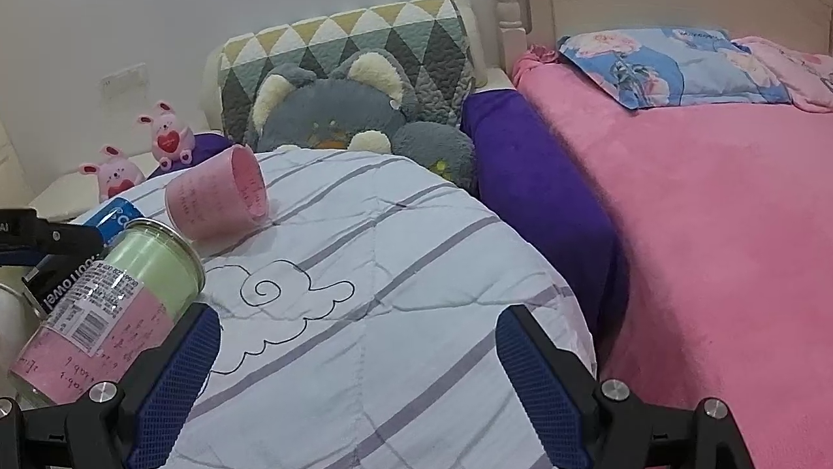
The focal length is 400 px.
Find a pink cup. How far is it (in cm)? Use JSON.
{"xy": [219, 196], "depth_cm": 28.8}
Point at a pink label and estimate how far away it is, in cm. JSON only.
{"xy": [107, 320], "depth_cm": 17.0}
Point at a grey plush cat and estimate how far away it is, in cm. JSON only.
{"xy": [364, 108], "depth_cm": 85.4}
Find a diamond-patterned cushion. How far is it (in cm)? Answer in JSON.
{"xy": [422, 34], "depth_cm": 91.7}
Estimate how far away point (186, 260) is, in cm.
23.0
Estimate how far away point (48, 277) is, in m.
0.215
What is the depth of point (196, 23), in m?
1.114
